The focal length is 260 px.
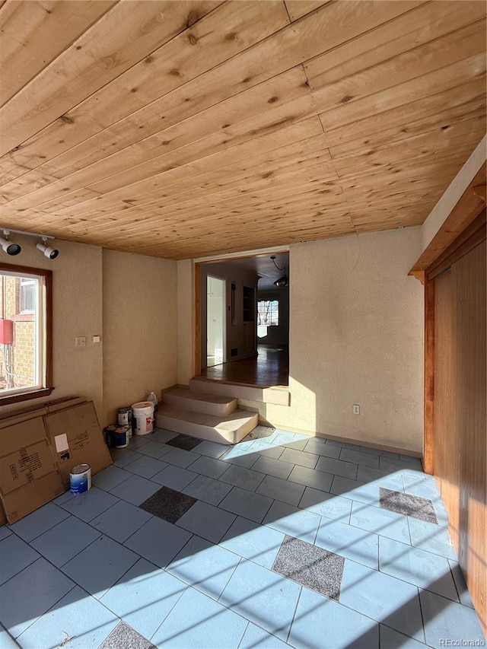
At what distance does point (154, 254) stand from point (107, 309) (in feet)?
3.51

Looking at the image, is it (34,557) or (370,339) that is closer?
(34,557)

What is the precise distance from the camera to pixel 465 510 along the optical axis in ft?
5.34

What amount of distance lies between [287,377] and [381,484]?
216 cm

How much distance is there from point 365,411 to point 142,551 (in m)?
2.55

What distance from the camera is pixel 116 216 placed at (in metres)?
2.25

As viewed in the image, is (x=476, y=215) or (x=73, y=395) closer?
(x=476, y=215)

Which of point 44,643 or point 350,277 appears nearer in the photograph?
point 44,643

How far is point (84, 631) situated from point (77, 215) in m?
2.66

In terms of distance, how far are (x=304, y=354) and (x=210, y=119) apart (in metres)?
2.80

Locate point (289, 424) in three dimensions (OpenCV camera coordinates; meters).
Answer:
(0.62, 1.36, 3.57)

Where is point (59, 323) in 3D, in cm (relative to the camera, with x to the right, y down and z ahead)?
(-202, -1, 290)

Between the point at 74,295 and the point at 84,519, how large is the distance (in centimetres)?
220

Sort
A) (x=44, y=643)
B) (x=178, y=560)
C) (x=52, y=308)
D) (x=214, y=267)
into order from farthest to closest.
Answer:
(x=214, y=267), (x=52, y=308), (x=178, y=560), (x=44, y=643)

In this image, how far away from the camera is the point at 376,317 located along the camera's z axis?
304 cm

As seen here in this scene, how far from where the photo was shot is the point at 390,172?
5.21 feet

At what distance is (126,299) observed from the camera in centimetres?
371

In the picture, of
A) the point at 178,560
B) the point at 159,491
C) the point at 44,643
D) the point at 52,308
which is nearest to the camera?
the point at 44,643

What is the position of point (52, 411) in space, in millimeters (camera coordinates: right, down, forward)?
(-1921, 879, 2650)

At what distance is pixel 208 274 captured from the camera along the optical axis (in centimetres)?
543

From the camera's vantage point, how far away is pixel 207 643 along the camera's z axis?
126 cm

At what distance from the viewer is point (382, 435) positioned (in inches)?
119

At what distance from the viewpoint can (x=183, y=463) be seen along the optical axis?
280 centimetres
